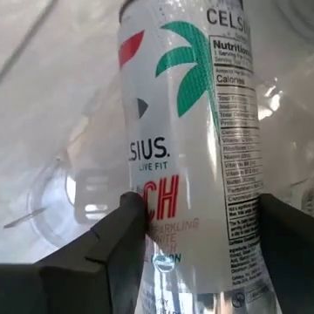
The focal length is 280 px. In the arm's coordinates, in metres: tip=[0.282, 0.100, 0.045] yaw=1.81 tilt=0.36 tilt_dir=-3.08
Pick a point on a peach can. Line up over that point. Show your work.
Peach can: pixel (187, 132)
Where the gripper would land: (207, 209)
Error right in the picture ≈ -0.008 m
Error up in the picture ≈ 0.029 m
Picture right, in the arm's axes = (cos(yaw), sin(yaw)) = (cos(1.81), sin(1.81)) = (-0.237, 0.972)
Picture up, in the arm's axes = (-sin(yaw), cos(yaw)) = (-0.972, -0.237)
Move = error right × picture right + error up × picture up = -0.008 × (-0.237, 0.972) + 0.029 × (-0.972, -0.237) = (-0.026, -0.015) m
Target = tip + move = (0.282, 0.100) + (-0.026, -0.015) = (0.256, 0.085) m
Distance to move = √((-0.026)² + (-0.015)²) = 0.030 m
Lined up already (within 0.02 m)? 0.030 ≥ 0.02, so no
